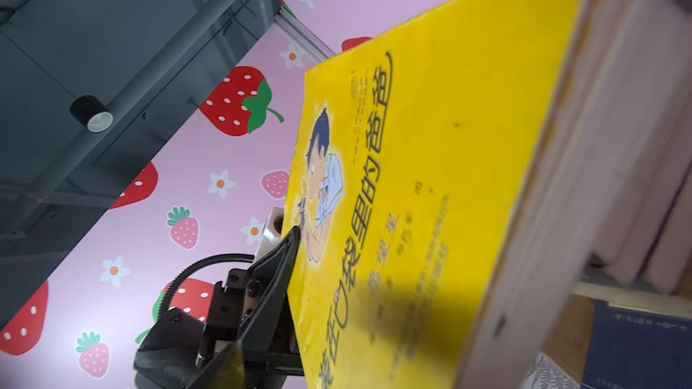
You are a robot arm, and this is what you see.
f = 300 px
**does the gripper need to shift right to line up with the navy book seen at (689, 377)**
Yes.

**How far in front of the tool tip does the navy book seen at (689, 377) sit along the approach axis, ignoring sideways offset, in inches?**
3

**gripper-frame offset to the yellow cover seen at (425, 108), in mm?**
20 to the right, 70 up and 16 forward

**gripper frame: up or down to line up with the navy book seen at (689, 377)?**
down

